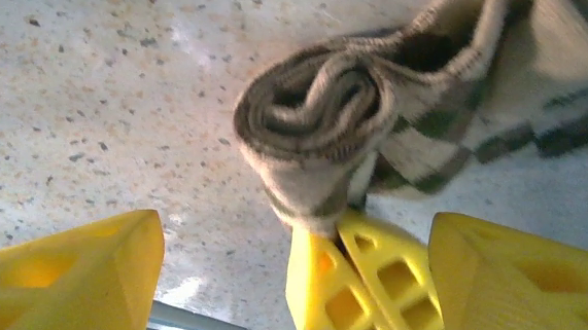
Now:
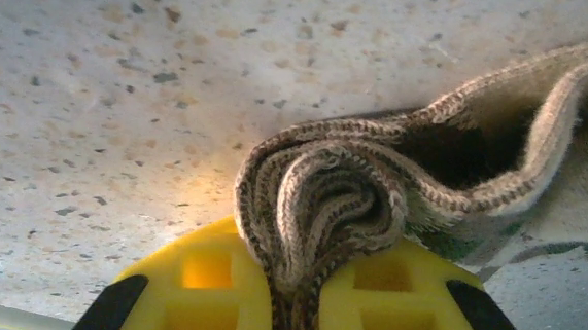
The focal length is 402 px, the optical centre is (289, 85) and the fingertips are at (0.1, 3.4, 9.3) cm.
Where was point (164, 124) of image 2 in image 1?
[148, 78]
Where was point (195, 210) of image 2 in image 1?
[173, 153]
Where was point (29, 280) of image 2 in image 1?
[43, 229]
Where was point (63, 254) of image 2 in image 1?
[72, 200]
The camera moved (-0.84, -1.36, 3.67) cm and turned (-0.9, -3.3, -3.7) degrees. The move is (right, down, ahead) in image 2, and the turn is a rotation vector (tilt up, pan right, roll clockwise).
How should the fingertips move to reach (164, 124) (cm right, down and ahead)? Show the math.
Match in image 1: (148, 78)
Lens distortion: small
Corrected for the turn = (148, 78) rotated by (0.9, 3.3, 3.7) degrees = (174, 64)
Shift in y = 64 - 124 = -60 px
Pixels from centre = 64 - 85 = -21 px
Depth = (focal length * move down - pixels from centre * move ahead) / shift = (402 * (-1.36) - (-21) * 3.67) / (-60) = (-546.72 - (-77.07)) / (-60) = -469.65 / (-60) = 7.8 cm
Right of the camera = (x - centre x) * depth / focal length = (164 - 289) * 7.8 / 402 = -2.4 cm
Down from the camera = (y - centre y) * depth / focal length = (124 - 85) * 7.8 / 402 = 0.8 cm
From the fingertips = (right, down, depth) - fingertips = (-2.4, 0.8, 7.8) - (0.1, 3.4, 9.3) = (-2.5, -2.6, -1.5) cm
Would the fingertips close on that exact spot? no
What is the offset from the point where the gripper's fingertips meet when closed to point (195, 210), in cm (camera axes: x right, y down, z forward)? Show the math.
Match in image 1: (173, 153)
Lens distortion: small
Corrected for the turn = (173, 153) rotated by (0.9, 3.3, 3.7) degrees = (194, 139)
Shift in y = 139 - 210 = -71 px
Pixels from centre = 139 - 85 = 54 px
Depth = (focal length * move down - pixels from centre * move ahead) / shift = (402 * (-1.36) - 54 * 3.67) / (-71) = (-546.72 - 198.18) / (-71) = -744.9 / (-71) = 10.5 cm
Right of the camera = (x - centre x) * depth / focal length = (195 - 289) * 10.5 / 402 = -2.5 cm
Down from the camera = (y - centre y) * depth / focal length = (210 - 85) * 10.5 / 402 = 3.3 cm
From the fingertips = (right, down, depth) - fingertips = (-2.5, 3.3, 10.5) - (0.1, 3.4, 9.3) = (-2.6, -0.1, 1.2) cm
Would the fingertips close on that exact spot? maybe
